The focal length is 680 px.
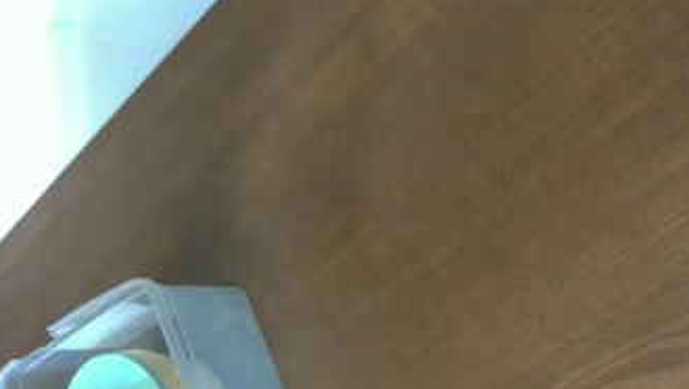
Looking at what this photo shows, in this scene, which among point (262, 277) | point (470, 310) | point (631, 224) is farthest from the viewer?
point (262, 277)

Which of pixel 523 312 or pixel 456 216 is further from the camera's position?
pixel 456 216

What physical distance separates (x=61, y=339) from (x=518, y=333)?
0.330 meters

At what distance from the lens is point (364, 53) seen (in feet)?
1.618

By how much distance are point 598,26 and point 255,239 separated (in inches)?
11.69

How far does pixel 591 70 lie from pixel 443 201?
0.128 m

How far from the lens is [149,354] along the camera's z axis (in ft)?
1.657

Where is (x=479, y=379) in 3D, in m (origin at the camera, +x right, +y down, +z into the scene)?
(0.087, 0.119, 0.429)

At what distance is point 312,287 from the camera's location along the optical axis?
0.506 meters

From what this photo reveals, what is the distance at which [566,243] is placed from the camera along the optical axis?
40.2 centimetres

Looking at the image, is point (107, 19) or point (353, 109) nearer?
point (353, 109)

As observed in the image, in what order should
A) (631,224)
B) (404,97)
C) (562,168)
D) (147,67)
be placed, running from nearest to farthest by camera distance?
1. (631,224)
2. (562,168)
3. (404,97)
4. (147,67)

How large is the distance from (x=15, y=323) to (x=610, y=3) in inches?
24.24

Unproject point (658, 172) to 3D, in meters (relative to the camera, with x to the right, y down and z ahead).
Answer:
(0.183, -0.013, 0.374)

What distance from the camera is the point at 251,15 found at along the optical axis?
0.556 metres

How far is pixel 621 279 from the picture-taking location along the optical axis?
0.382m

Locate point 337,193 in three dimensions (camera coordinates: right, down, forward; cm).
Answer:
(-0.4, -0.1, 49.9)

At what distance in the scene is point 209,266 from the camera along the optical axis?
564 mm

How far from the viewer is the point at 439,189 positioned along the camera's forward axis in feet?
1.485

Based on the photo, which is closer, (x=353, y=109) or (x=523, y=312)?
(x=523, y=312)

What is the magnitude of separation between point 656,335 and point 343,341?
0.217 metres

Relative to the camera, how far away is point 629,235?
381 millimetres

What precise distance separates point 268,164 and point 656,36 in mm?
296
